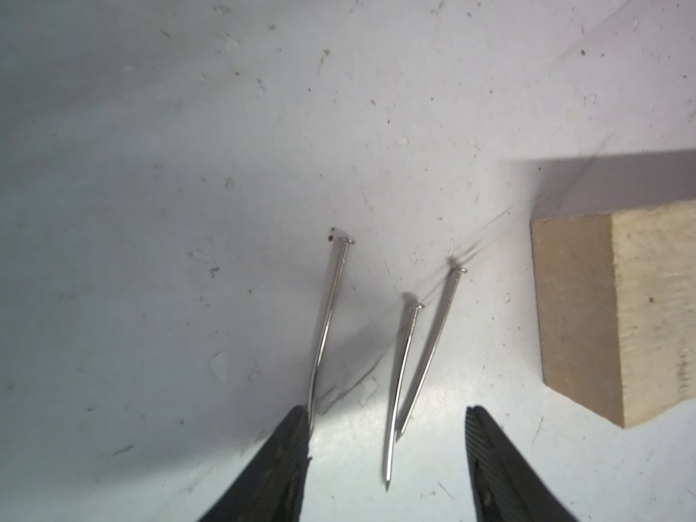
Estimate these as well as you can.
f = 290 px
Q1. If the hand keeps moving straight where it points, how far until the fingertips are level with the wooden block @ [678, 296]?
Options: 1.9cm | 3.9cm
A1. 3.9cm

Q2. How far do I shift left or right to line up with the wooden block @ [678, 296]?
Options: right by 11.9cm | left by 11.9cm
A2. right by 11.9cm

Q3. Which way, up or down in the wrist camera picture, should the jaws move so they point straight at the wooden block @ [678, 296]?
Options: up | down
A3. up

